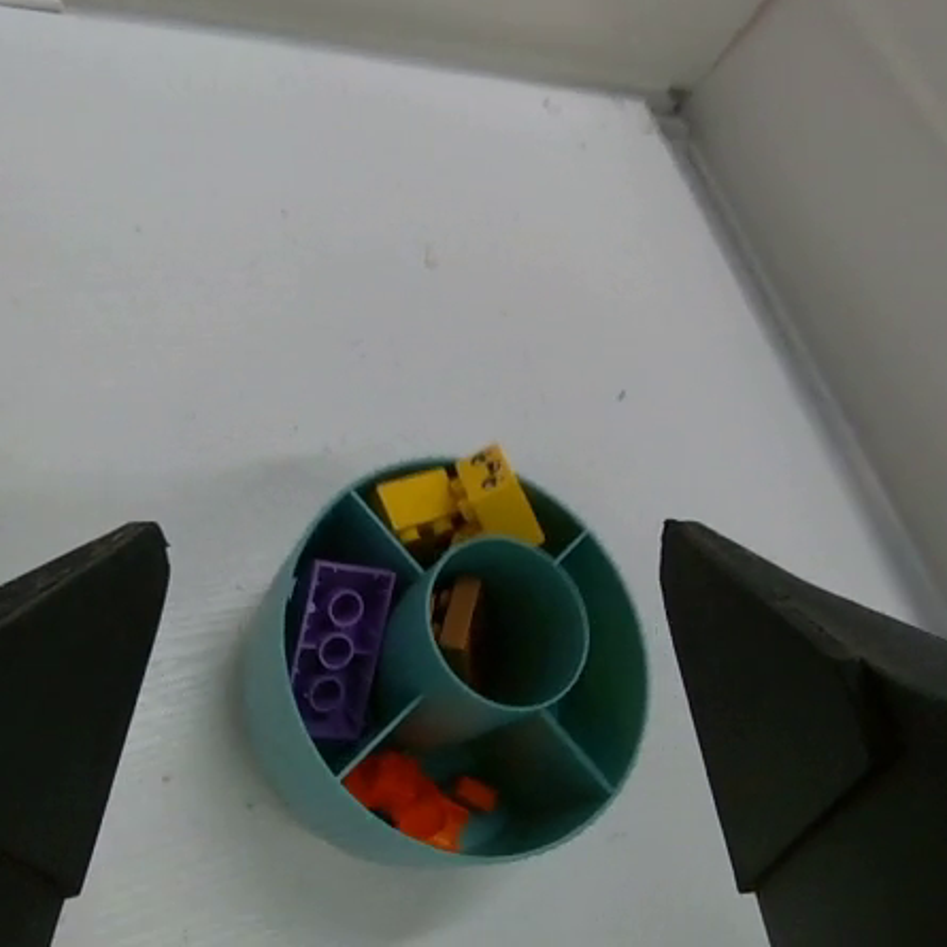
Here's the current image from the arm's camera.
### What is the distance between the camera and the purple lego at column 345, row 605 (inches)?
Around 12.0 in.

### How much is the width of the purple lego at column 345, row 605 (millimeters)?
About 29 mm.

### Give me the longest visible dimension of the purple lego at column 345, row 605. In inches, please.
About 2.5 in.

